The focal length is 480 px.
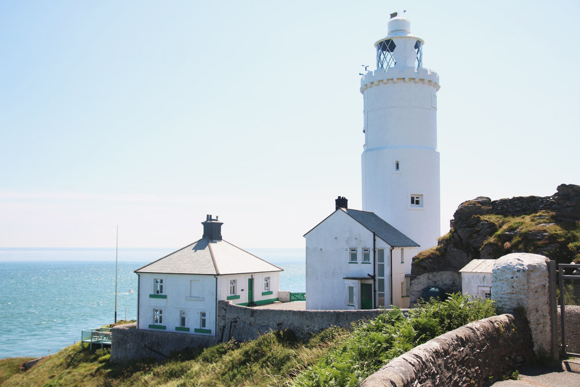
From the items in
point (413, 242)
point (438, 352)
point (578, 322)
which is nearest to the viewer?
point (438, 352)

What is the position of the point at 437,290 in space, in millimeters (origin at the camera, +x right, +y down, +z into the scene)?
(7500, 4921, 24266)

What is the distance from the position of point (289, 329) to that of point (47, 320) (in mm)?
54617

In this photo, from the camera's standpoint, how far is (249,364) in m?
20.9

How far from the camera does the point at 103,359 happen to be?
32.4 metres

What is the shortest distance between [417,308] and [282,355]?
11.9 m

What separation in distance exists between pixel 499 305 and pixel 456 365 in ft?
9.67

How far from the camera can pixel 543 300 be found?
943 cm

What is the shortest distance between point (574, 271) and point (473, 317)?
957 centimetres

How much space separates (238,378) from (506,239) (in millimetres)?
13669

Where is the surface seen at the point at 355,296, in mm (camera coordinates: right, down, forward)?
(3778, 5945, 27656)

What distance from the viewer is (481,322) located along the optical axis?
8227mm

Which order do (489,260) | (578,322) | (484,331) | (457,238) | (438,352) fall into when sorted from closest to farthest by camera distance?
(438,352)
(484,331)
(578,322)
(489,260)
(457,238)

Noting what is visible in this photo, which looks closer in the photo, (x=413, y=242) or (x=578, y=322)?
(x=578, y=322)

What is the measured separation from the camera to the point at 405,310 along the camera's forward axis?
19.6m

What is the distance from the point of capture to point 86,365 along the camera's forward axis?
32344 millimetres

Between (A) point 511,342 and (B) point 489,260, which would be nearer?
(A) point 511,342

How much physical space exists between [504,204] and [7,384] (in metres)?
34.9

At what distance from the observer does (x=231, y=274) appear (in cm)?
2984

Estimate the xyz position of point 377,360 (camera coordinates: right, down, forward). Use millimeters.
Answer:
(1396, 2672, 7641)

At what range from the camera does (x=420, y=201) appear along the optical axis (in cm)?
3262

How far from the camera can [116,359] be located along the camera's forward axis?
31.0m

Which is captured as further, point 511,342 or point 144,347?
point 144,347
